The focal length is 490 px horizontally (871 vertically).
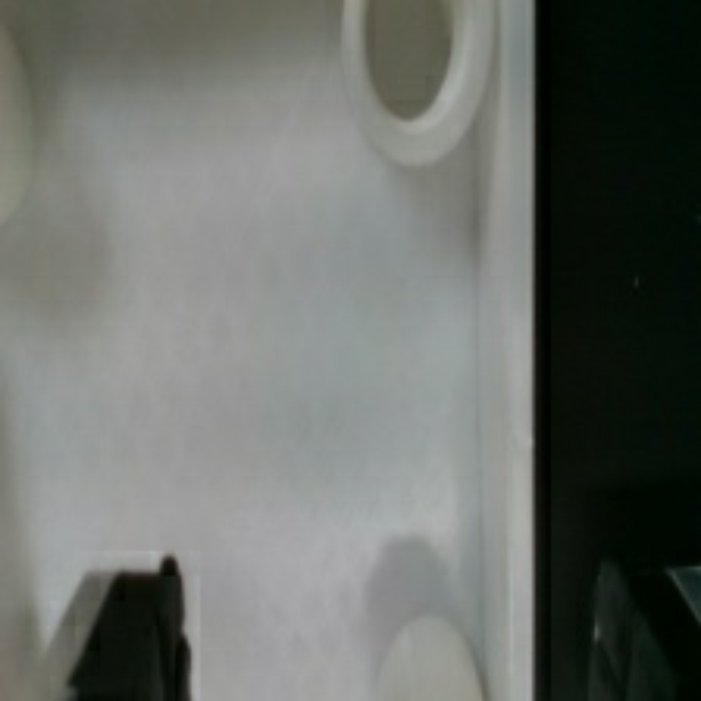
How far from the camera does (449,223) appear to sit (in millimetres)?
141

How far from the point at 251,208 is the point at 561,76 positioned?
0.292 feet

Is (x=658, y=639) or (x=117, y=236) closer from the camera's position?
(x=658, y=639)

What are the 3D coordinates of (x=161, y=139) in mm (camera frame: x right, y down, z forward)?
(-52, -31, 133)

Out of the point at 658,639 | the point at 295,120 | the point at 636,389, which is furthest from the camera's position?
the point at 636,389

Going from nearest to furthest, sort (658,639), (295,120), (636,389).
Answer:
(658,639), (295,120), (636,389)

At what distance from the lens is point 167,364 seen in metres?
0.141

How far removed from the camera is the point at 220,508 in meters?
0.148

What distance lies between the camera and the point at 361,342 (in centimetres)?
14.4

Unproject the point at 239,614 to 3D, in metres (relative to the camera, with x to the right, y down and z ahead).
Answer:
(-0.036, 0.047, 0.154)

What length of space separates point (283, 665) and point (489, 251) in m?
0.096

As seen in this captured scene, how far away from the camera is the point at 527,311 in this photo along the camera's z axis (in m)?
0.123

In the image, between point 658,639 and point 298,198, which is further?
point 298,198

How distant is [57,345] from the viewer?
13.8 cm

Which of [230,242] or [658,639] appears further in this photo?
[230,242]

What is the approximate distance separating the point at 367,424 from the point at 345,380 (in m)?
0.010

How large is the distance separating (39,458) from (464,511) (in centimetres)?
12.6

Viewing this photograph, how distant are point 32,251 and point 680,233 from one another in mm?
185

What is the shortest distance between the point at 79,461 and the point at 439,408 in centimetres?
10.6

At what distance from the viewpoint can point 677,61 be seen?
0.461 feet

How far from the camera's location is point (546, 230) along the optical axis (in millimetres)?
145

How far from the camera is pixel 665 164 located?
0.475ft

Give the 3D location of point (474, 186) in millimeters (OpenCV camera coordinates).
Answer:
(34, -25, 140)
